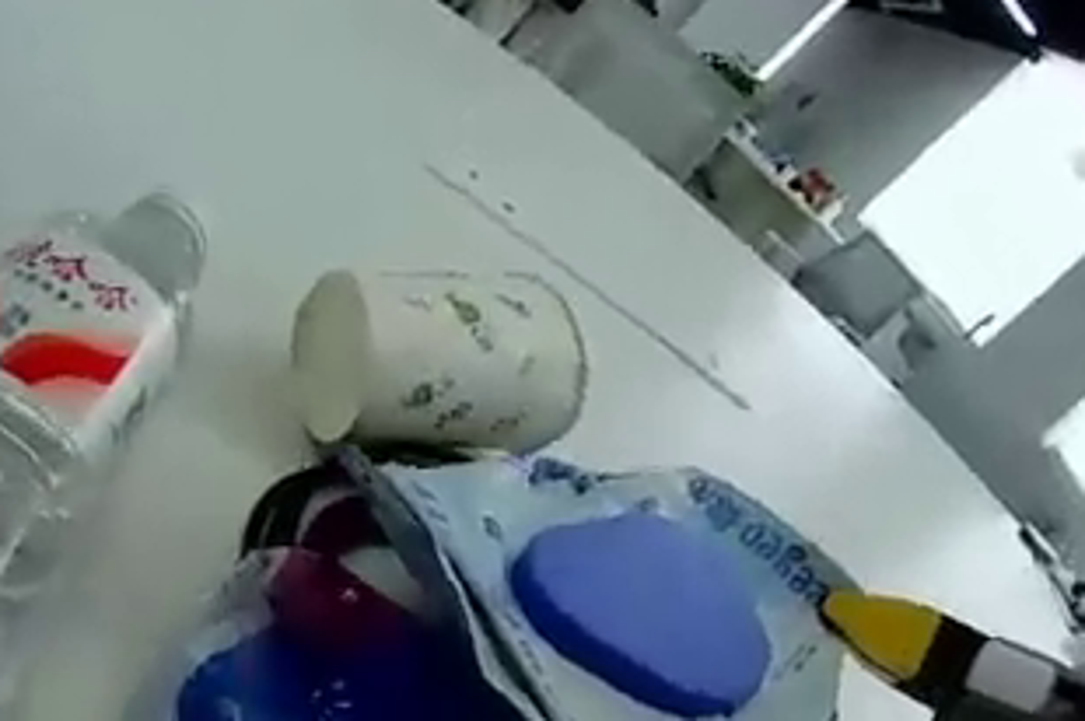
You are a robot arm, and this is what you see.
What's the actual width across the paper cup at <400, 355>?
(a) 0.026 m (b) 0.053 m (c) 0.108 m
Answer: b
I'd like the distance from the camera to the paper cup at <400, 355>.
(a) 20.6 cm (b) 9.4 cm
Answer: a
